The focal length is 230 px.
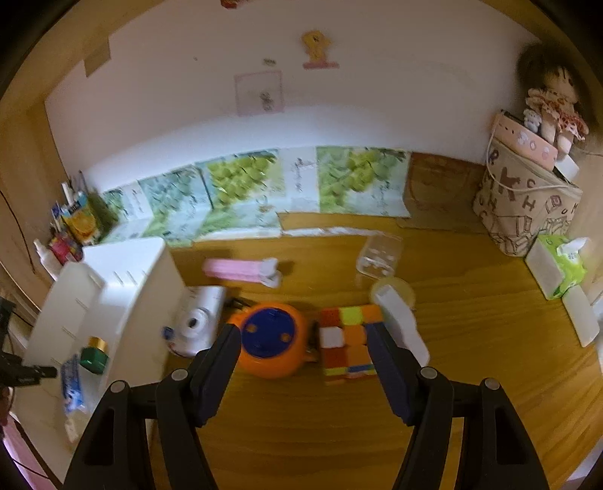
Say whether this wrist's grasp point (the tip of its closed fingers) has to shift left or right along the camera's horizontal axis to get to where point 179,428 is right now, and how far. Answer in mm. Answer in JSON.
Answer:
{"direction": "left", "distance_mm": 36}

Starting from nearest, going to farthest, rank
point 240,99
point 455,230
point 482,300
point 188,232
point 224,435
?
point 224,435, point 482,300, point 240,99, point 455,230, point 188,232

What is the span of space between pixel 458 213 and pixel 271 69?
41.4cm

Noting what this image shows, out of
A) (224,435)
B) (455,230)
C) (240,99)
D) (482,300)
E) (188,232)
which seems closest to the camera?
(224,435)

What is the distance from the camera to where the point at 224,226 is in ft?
1.270

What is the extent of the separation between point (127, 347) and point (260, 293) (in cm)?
17.2

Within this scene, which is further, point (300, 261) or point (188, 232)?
point (188, 232)

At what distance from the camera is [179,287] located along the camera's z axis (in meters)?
0.263

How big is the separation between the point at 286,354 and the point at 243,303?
9.8cm

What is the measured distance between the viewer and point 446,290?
264mm

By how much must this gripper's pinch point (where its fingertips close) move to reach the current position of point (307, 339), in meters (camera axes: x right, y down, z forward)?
(0.001, 0.031, 0.075)

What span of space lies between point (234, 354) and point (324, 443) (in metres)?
0.147

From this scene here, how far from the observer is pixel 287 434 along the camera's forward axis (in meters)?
0.171

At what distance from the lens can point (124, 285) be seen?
305mm

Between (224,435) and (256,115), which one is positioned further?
(256,115)

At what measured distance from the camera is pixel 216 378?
2.95 inches

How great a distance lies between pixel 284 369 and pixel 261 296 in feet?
0.370

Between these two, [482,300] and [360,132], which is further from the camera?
[360,132]

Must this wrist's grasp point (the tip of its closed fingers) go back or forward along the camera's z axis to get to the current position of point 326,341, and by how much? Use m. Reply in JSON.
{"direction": "forward", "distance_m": 0.049}

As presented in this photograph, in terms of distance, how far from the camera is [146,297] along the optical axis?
195mm

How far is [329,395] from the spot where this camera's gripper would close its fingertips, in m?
0.112

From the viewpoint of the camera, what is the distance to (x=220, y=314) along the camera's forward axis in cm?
24.9

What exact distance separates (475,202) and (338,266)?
13.28 inches

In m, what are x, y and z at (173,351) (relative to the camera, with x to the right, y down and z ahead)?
(-0.148, 0.096, 0.217)

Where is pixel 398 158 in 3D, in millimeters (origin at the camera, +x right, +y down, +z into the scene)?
(160, -182, 343)

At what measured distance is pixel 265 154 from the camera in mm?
355

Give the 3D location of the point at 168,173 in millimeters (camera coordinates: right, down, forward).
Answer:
(-266, -180, 370)
